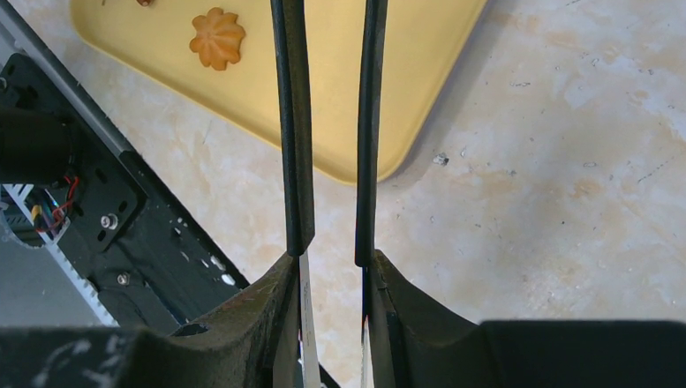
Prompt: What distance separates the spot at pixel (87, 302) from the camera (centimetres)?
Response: 34 cm

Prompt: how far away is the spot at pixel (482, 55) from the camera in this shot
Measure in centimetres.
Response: 24 cm

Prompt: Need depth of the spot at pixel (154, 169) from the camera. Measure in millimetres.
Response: 322 mm

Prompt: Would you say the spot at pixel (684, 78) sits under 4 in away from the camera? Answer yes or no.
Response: no

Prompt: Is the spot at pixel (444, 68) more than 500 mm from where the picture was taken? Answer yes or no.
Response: no

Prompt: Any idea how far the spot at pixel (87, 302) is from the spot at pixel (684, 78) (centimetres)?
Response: 47 cm

